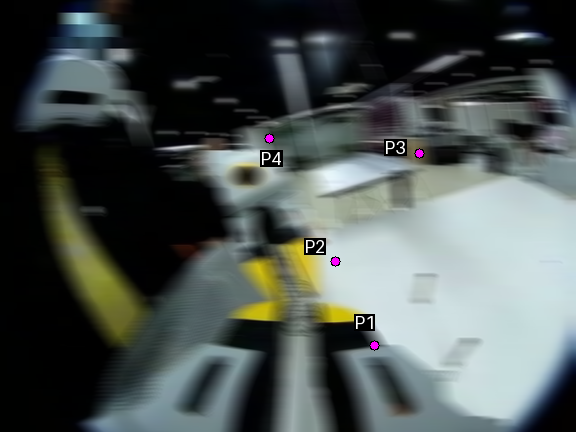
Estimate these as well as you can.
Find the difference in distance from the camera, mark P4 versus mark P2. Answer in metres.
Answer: 5.14
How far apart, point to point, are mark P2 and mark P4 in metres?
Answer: 5.85
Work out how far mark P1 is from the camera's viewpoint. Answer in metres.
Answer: 0.06
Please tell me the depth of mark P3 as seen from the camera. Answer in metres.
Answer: 3.95
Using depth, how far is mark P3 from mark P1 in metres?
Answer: 5.32
